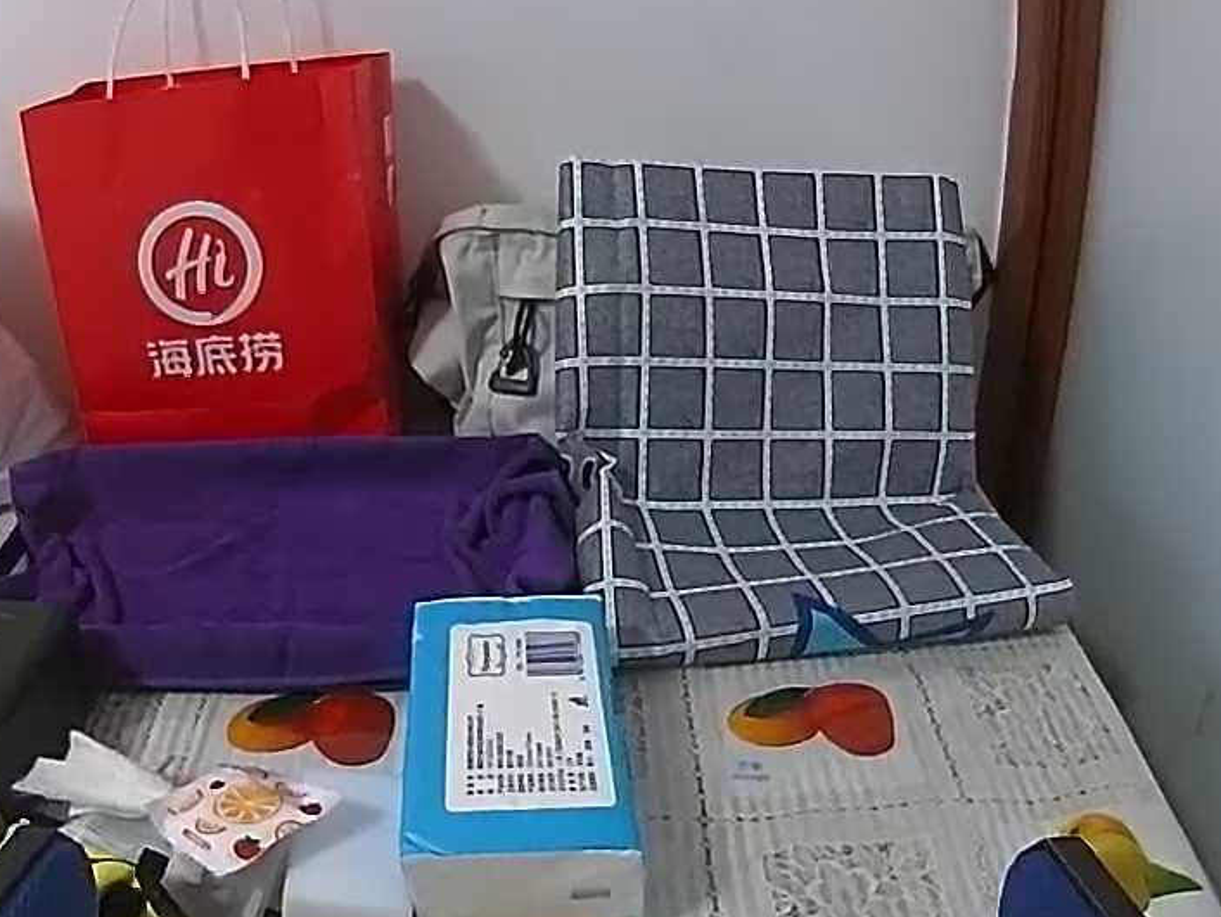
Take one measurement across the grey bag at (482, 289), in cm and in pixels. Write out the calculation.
Physical size ≈ 14.9 cm
Endpoints: (481, 433), (484, 207)
Size in pixels = √((484 − 481)² + (433 − 207)²) = 226 px
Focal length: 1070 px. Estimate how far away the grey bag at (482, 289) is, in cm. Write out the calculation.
Depth = focal length × physical size / size in pixels = 1070 × 14.9 / 226 = 70.5 cm
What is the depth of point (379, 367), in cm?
69.9
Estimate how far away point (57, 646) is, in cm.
47.8
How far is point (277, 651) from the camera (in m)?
0.516
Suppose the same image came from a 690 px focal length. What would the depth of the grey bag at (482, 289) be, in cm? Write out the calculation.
Depth = focal length × physical size / size in pixels = 690 × 14.9 / 226 = 45.5 cm
